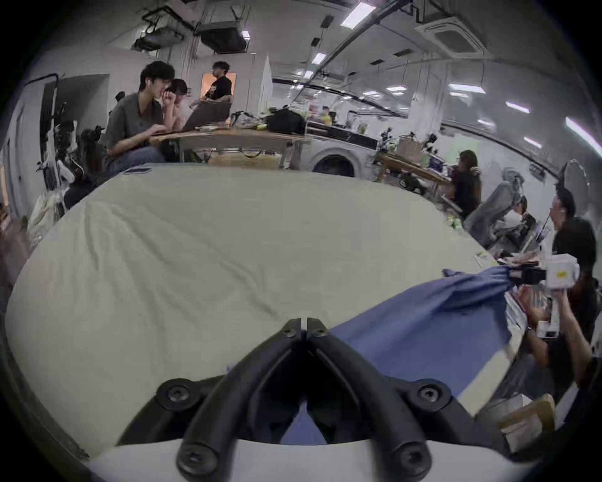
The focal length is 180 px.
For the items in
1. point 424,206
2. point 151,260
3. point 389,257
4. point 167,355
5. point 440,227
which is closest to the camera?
point 167,355

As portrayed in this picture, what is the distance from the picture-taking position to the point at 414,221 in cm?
66.4

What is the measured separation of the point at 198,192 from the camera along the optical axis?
0.516 meters

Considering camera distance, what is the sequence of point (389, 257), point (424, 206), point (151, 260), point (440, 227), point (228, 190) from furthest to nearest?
point (424, 206) → point (440, 227) → point (228, 190) → point (389, 257) → point (151, 260)

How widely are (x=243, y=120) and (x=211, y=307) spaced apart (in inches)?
49.46

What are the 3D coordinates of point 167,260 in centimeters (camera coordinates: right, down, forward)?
(-25.0, 3.6, 27.3)

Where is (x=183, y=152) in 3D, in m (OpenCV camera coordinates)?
(-0.860, -0.648, 1.015)

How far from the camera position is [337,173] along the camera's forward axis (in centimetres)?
133.5

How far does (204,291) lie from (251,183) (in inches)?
20.24

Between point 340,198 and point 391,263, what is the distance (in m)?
0.374

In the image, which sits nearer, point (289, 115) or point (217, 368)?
point (217, 368)

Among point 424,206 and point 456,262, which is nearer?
point 456,262

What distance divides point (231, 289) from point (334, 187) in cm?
67.9

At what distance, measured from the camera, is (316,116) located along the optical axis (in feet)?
3.819

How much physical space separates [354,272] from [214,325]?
10.79 inches

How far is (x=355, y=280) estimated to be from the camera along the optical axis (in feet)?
1.096

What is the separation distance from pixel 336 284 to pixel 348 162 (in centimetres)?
122.3

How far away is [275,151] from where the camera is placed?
1136mm

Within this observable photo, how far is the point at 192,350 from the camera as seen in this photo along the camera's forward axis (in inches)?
6.83

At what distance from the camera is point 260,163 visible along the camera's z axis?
1.317m

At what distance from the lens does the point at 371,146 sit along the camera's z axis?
47.00 inches

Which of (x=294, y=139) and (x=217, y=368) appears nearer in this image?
(x=217, y=368)

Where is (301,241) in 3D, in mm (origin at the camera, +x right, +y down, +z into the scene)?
(0, 0, 405)
